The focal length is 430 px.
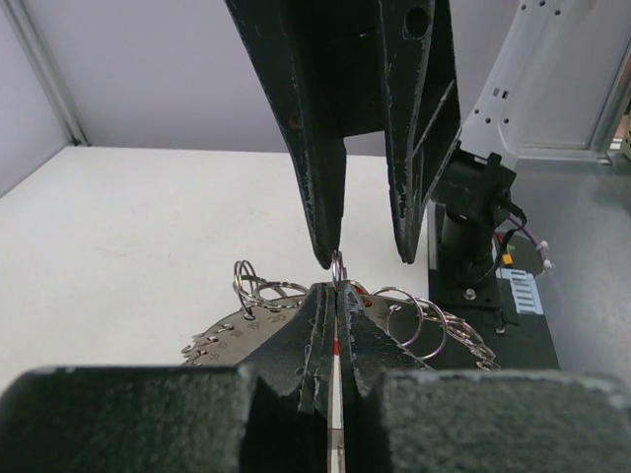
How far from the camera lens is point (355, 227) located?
1.966 ft

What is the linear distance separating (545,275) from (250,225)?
39.7 centimetres

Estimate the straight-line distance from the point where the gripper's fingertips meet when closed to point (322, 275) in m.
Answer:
0.388

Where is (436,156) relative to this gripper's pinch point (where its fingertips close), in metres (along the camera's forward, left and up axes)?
(0.024, -0.042, 0.053)

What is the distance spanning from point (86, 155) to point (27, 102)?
126mm

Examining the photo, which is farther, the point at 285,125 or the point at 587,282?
the point at 587,282

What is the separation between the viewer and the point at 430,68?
164mm

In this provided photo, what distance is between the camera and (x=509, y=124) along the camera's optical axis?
1.399ft

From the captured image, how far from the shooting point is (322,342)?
3.68 inches

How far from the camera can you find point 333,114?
187mm

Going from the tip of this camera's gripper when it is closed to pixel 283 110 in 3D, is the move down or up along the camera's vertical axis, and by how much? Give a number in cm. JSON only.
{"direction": "up", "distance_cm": 6.5}

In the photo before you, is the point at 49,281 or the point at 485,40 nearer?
the point at 49,281

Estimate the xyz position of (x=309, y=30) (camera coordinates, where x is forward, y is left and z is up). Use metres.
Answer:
(0.167, 0.002, 0.080)

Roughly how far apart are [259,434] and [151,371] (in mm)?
11

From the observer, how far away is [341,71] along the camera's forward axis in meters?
0.179

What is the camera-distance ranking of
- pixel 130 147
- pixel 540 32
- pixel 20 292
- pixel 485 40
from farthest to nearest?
pixel 130 147 → pixel 485 40 → pixel 20 292 → pixel 540 32

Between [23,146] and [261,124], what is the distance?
0.419m

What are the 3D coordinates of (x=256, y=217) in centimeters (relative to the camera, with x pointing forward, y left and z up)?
(63.6, 8.5, 2.8)

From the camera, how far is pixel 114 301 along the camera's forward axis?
1.729ft

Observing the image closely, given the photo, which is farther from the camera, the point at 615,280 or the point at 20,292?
the point at 20,292

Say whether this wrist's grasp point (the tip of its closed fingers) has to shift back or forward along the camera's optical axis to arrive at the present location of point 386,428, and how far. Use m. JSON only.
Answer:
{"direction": "back", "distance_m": 0.117}

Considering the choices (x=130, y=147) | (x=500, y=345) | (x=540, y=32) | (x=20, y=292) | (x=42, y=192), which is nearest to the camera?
(x=540, y=32)

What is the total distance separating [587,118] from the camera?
68.5 centimetres

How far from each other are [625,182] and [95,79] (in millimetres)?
939

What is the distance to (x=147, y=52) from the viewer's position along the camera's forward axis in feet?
2.526

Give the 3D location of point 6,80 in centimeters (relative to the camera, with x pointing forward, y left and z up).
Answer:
(74.4, 51.7, 26.2)

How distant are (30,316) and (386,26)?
54.5 centimetres
